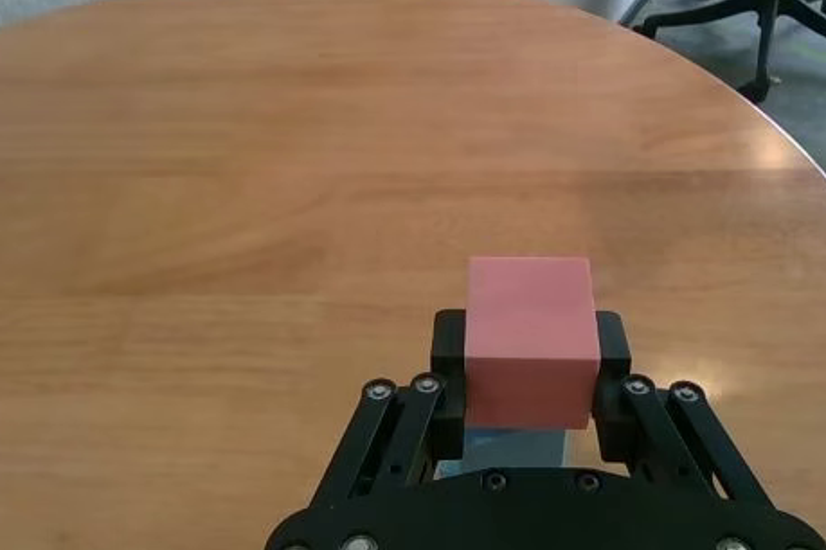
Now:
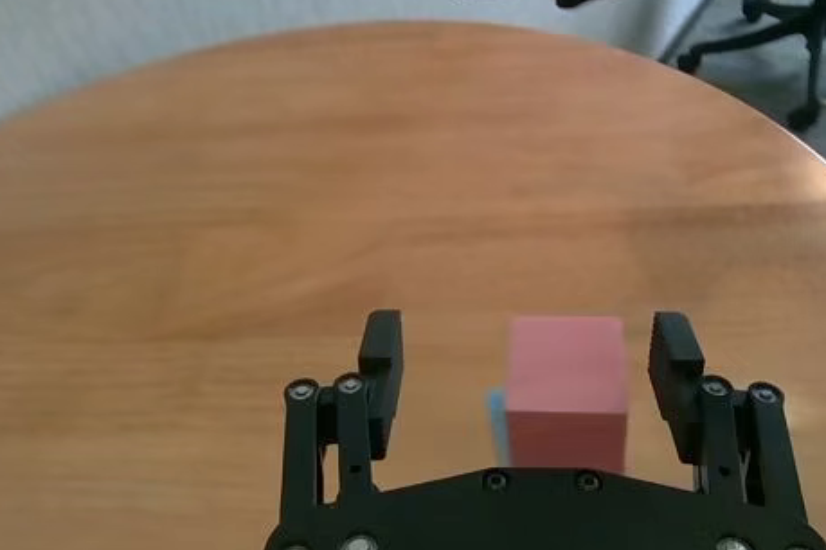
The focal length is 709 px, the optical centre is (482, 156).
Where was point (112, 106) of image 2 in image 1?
[38, 47]
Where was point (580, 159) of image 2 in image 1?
[535, 118]
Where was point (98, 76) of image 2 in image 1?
[23, 15]
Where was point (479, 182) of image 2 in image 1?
[430, 139]
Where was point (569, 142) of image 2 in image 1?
[525, 101]
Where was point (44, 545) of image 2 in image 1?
out of view
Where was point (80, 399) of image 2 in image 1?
out of view
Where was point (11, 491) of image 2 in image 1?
out of view
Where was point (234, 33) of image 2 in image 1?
out of view
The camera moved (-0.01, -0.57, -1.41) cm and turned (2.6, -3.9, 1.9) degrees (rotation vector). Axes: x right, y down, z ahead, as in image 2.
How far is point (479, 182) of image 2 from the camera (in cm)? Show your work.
In image 1: (430, 139)
Lens distortion: small
Without the rotation = (430, 139) rotated by (-2.6, 3.9, -1.9) degrees = (478, 172)
Disparity in y = 172 - 182 = -10 px
Pixels from centre = 172 - 156 = 16 px
Depth = (focal length * move down - pixels from centre * move ahead) / disparity = (709 * (-0.57) - 16 * (-1.41)) / (-10) = (-404.13 - (-22.56)) / (-10) = -381.57 / (-10) = 38.2 cm
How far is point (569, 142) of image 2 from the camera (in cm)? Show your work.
In image 1: (525, 101)
Lens distortion: small
Without the rotation = (525, 101) rotated by (-2.6, 3.9, -1.9) degrees = (572, 131)
Disparity in y = 131 - 142 = -11 px
Pixels from centre = 131 - 156 = -25 px
Depth = (focal length * move down - pixels from centre * move ahead) / disparity = (709 * (-0.57) - (-25) * (-1.41)) / (-11) = (-404.13 - 35.25) / (-11) = -439.38 / (-11) = 39.9 cm
